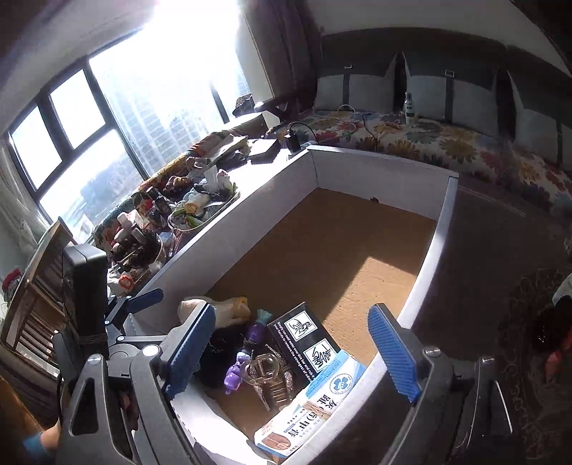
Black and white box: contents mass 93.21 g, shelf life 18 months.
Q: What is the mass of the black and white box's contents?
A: 93.21 g
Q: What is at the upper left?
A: It is a large window with dark frames.
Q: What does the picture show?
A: A gripper with blue pads is held over a large white-sided box with a few items in one end, in a room with a big window and a floral-covered seat.
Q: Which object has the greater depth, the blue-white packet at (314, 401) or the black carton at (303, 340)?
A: black carton
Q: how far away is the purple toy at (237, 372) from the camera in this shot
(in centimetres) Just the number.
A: 21.8
